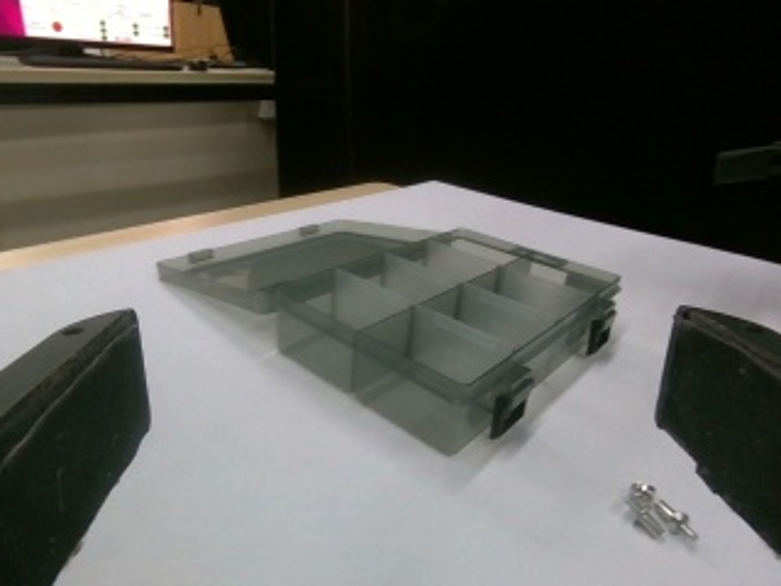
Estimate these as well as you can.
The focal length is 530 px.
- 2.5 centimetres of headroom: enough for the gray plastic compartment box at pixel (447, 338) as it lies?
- No
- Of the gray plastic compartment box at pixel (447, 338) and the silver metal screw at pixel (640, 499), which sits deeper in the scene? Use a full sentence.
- Between the silver metal screw at pixel (640, 499) and the gray plastic compartment box at pixel (447, 338), the one that lies farther from the camera is the gray plastic compartment box.
